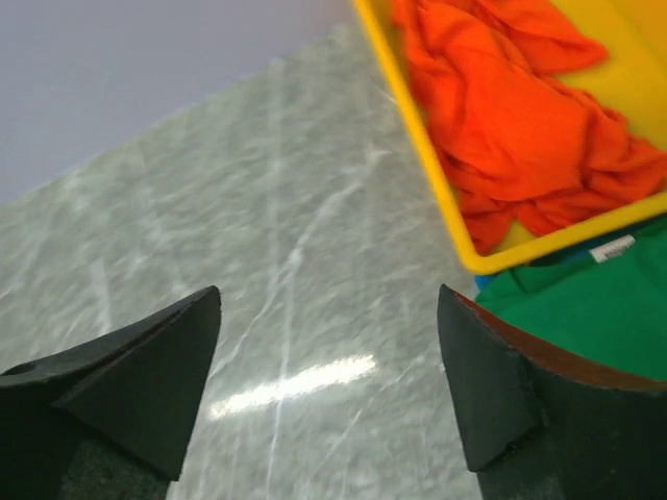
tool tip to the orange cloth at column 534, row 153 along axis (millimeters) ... 204
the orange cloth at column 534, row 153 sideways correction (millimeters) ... right 168
